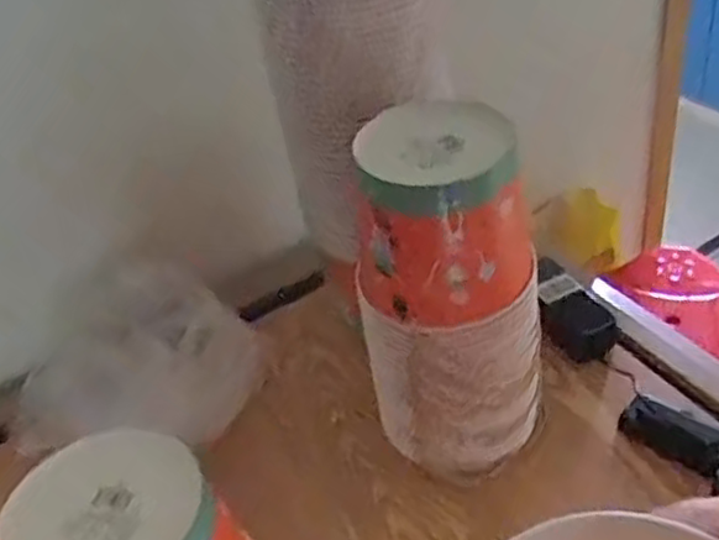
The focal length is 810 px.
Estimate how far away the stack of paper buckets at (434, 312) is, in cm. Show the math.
Edges: (439, 100), (456, 475)
True span ~ 34.1 cm
Apparent span = sqrt((456 - 439)**2 + (475 - 100)**2) = 375 px
Distance from the camera = focal length * true span / apparent span = 810 * 34.1 / 375 = 73.7 cm
